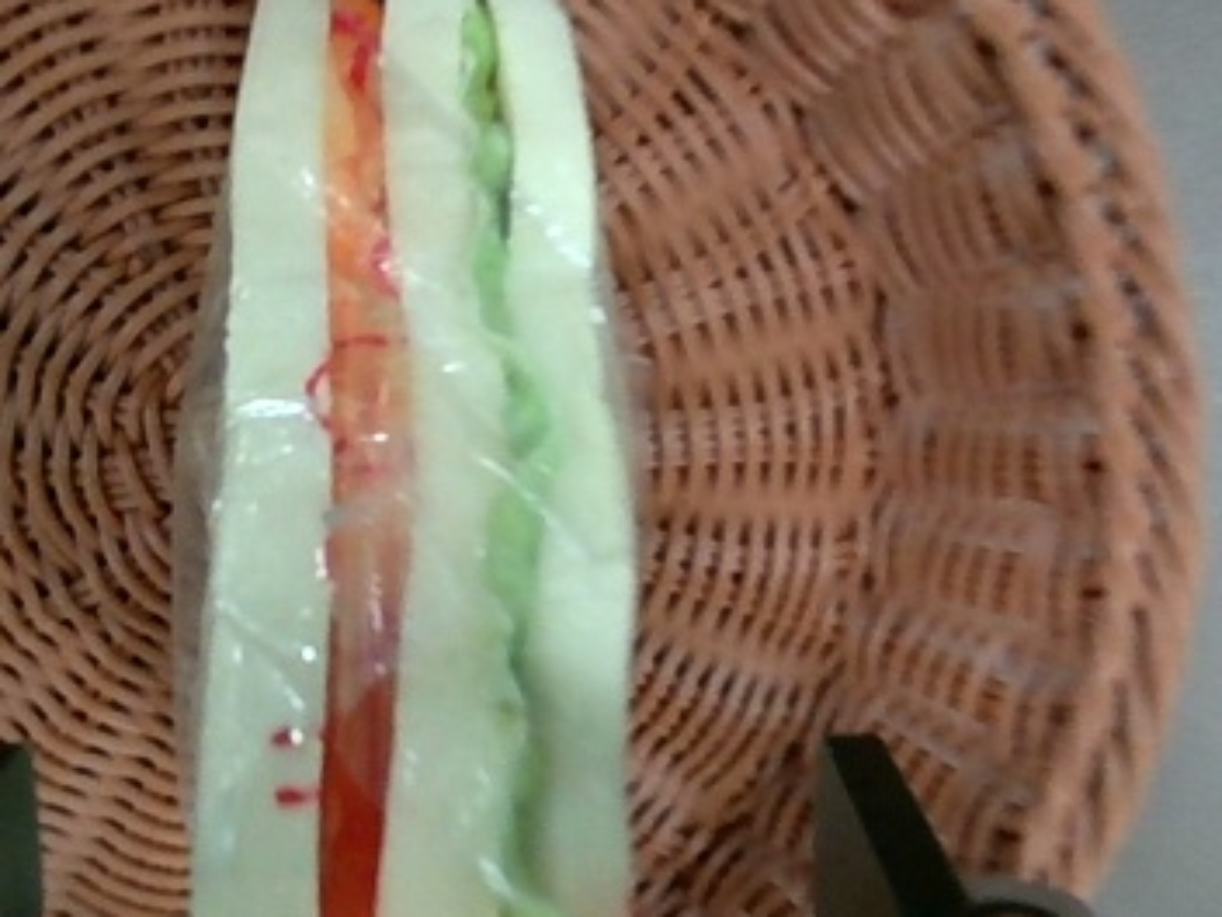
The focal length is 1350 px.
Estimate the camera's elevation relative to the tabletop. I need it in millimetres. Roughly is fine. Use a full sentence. The lens's height over the tabletop is 252 millimeters.
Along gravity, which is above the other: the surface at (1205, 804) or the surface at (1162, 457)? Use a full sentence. The one that's higher is the surface at (1162, 457).
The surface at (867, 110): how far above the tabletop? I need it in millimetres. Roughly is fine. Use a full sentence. Measured up from the tabletop, the surface at (867, 110) is at 32 millimeters.
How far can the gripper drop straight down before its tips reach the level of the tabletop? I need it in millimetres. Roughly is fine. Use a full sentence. The fingertips are 96 millimeters off the tabletop.
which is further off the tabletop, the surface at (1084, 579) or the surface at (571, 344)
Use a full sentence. The one that's higher is the surface at (571, 344).
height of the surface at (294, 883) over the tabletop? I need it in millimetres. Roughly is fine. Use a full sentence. Relative to the tabletop, the height of the surface at (294, 883) is 110 millimeters.
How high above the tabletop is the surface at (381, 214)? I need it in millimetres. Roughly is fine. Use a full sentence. The surface at (381, 214) is 74 millimeters above the tabletop.
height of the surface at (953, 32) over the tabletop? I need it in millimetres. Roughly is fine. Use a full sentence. Relative to the tabletop, the height of the surface at (953, 32) is 51 millimeters.
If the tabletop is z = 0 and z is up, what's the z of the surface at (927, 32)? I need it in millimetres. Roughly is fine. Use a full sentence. Relative to the tabletop, the height of the surface at (927, 32) is 47 millimeters.
